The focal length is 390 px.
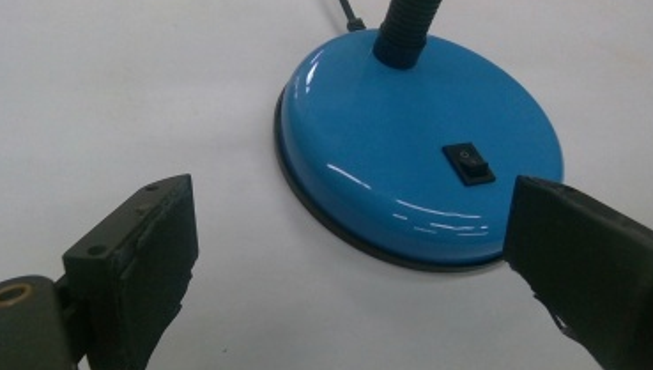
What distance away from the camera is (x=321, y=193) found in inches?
6.29

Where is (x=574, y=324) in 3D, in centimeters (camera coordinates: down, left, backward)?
(2.9, -5.1, -8.0)

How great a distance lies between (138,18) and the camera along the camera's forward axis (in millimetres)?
224

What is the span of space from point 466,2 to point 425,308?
253 mm

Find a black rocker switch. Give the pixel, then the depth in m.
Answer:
(468,163), 0.164 m

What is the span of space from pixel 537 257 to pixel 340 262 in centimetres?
8.1

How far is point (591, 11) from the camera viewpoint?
33.2 cm

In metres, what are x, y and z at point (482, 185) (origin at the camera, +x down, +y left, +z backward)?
(0.000, -0.065, -0.162)

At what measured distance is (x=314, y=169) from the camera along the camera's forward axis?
0.160m

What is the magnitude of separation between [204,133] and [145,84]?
0.045m

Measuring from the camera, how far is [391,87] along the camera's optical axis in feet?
0.616

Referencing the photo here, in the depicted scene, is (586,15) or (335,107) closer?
(335,107)

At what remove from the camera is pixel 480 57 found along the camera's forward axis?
216mm

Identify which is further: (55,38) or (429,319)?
(55,38)

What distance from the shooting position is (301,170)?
0.165 m

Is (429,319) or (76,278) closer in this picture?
(76,278)

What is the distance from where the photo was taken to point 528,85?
254 mm

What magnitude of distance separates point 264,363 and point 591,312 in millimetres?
98
